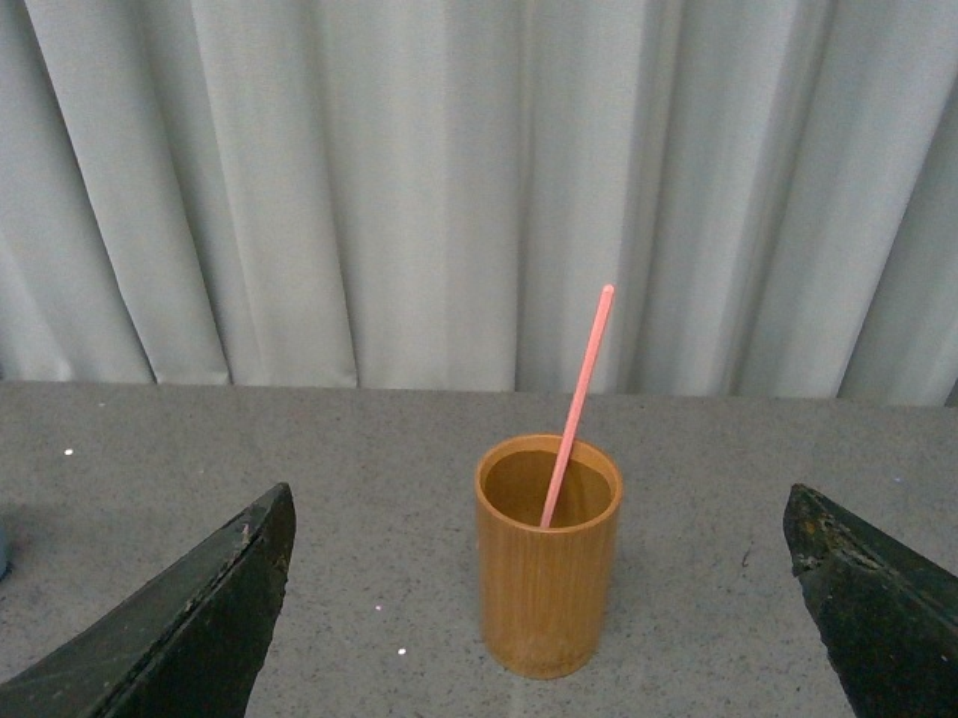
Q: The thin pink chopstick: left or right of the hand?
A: right
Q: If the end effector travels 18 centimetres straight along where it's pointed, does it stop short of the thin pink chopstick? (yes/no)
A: yes
